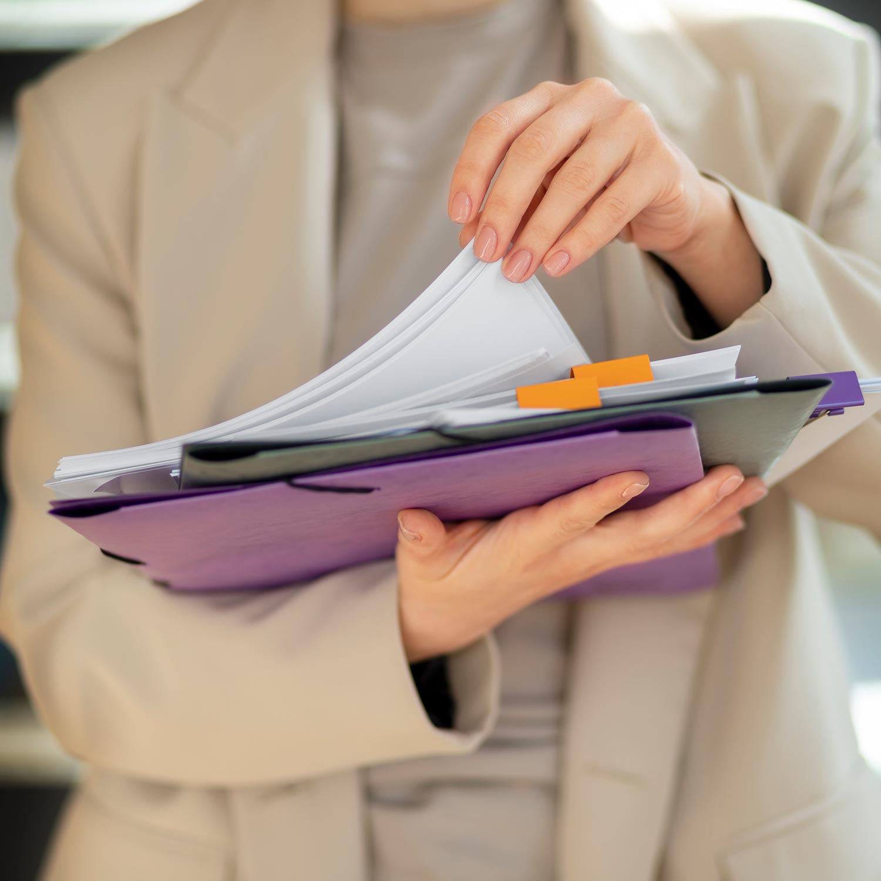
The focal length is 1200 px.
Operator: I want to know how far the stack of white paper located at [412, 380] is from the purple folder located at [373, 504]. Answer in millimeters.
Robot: 63 mm.
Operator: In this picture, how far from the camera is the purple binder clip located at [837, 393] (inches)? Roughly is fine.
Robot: 21 in.
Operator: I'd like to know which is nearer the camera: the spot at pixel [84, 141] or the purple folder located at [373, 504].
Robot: The purple folder located at [373, 504].
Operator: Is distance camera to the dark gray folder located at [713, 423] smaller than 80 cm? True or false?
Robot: True.
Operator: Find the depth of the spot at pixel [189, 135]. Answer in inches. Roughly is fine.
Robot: 34 in.
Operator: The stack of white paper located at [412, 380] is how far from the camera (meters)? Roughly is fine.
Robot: 0.56 m.
